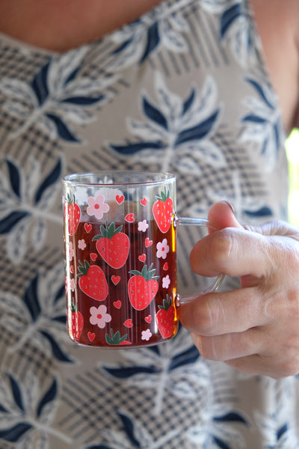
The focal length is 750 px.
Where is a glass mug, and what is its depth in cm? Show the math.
Position in the image: (121, 257)
Endpoints: (119, 170), (122, 347)
Apparent size = √((122 − 119)² + (347 − 170)²) = 177 px
Actual size ≈ 10.8 cm
Depth = focal length × actual size / apparent size = 750 × 10.8 / 177 = 45.8 cm
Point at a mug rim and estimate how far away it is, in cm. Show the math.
Position in the image: (108, 173)
Endpoints: (61, 180), (175, 177)
Apparent size = √((175 − 61)² + (180 − 177)²) = 114 px
Actual size ≈ 7.5 cm
Depth = focal length × actual size / apparent size = 750 × 7.5 / 114 = 49.3 cm
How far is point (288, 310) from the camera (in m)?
0.48
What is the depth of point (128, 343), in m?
0.46
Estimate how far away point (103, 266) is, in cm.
44.9
